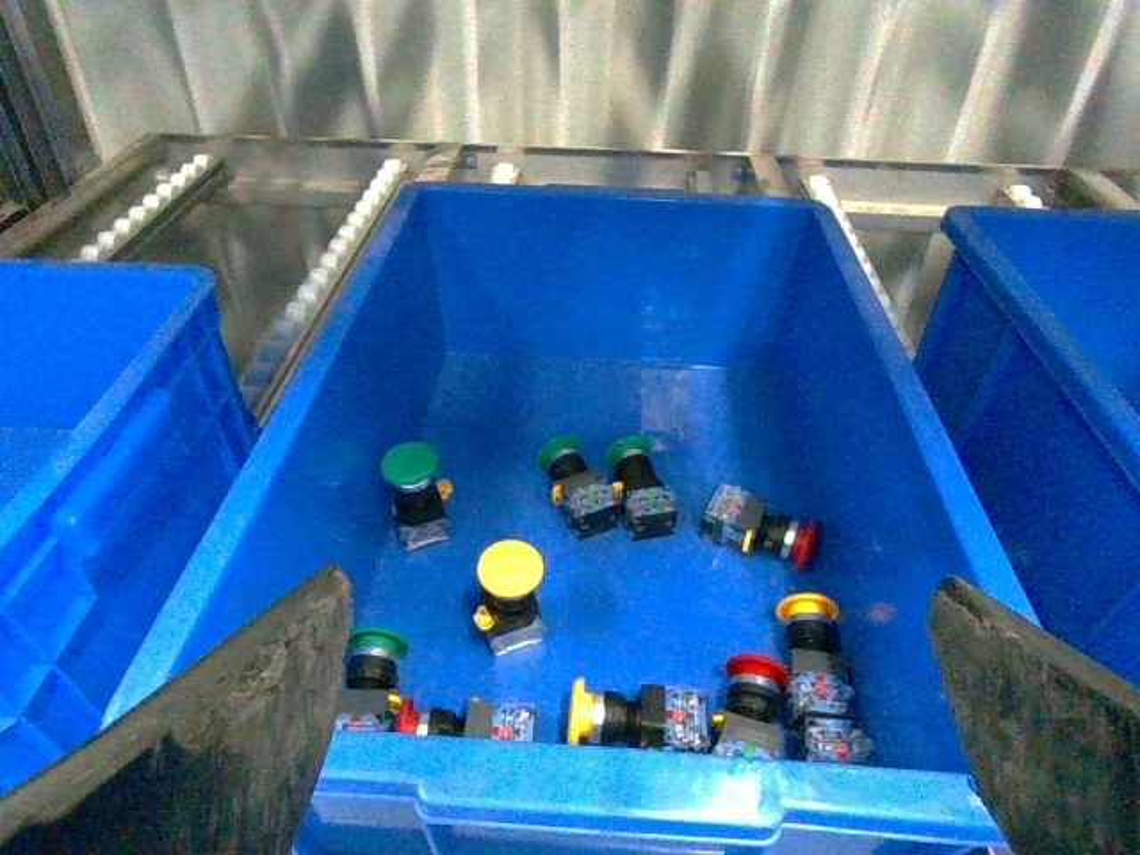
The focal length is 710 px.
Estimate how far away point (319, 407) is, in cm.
38.9
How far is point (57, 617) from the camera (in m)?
0.33
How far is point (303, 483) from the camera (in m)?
0.37
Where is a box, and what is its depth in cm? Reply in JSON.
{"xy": [508, 319], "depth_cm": 68.4}
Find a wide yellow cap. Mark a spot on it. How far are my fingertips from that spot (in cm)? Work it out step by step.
Where the fingertips would meet: at (631, 585), depth ~ 10.2 cm
Wide yellow cap: at (512, 569), depth ~ 43.0 cm
Forward = object depth - fingertip depth = 43.0 - 10.2 = 32.8 cm
Right of the fingertips ~ -4.3 cm
Down from the fingertips ~ 5.9 cm
Straight-line distance = sqrt(forward**2 + right**2 + down**2) = sqrt(32.8**2 + (-4.3)**2 + 5.9**2) = 33.6 cm
